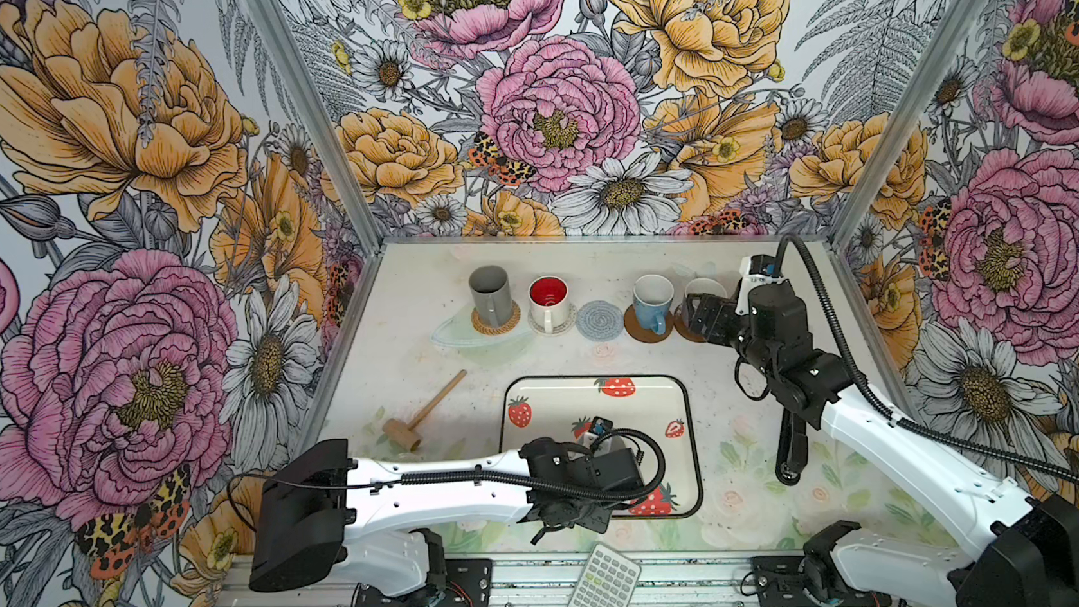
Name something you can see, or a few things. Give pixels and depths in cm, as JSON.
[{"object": "blue grey fabric coaster", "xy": [598, 320], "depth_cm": 107.9}]
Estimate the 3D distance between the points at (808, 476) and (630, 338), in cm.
42.0
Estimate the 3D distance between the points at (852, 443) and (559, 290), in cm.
63.5
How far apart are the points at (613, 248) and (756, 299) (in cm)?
67.1
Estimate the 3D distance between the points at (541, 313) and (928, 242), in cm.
78.7
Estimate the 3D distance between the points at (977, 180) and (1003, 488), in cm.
62.7
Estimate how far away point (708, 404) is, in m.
0.957
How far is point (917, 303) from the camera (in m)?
0.997
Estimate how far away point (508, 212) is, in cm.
123.0
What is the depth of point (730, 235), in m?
1.296
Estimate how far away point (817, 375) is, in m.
0.573
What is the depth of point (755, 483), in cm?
86.0
